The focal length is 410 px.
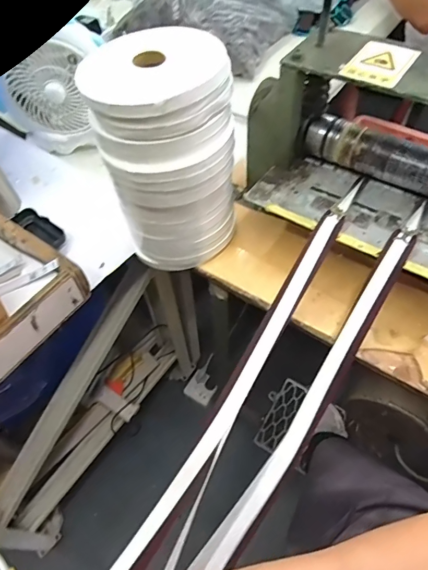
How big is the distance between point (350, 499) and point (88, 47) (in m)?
0.871

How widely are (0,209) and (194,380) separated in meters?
0.836

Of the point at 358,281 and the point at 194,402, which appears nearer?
the point at 358,281

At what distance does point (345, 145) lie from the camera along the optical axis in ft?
1.882

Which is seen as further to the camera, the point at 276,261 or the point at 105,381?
the point at 105,381

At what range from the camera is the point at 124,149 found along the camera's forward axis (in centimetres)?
48.5

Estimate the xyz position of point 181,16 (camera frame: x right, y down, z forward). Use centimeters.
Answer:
(-8.2, -68.4, 105.2)

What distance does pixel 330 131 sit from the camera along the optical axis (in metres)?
0.585

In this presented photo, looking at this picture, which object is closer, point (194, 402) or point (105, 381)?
point (105, 381)

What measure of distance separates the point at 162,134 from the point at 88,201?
0.358m

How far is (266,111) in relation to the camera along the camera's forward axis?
61.6cm

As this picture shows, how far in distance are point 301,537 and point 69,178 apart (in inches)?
29.07

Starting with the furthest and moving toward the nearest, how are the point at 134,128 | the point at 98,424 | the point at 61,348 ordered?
the point at 98,424, the point at 61,348, the point at 134,128

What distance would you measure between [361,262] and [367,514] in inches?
13.23

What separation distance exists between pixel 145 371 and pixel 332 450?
590 millimetres

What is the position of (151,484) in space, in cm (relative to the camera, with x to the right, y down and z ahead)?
(-18.2, 58.3, 120.6)

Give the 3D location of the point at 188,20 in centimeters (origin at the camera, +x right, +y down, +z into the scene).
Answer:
(-6.4, -67.2, 104.5)

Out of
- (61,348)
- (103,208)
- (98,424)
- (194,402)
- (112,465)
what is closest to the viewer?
(103,208)

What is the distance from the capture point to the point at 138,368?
3.650 ft

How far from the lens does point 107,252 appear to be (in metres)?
0.679

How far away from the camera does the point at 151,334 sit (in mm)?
1157

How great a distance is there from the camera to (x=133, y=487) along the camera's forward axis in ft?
3.929

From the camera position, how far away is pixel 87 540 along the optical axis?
44.40 inches
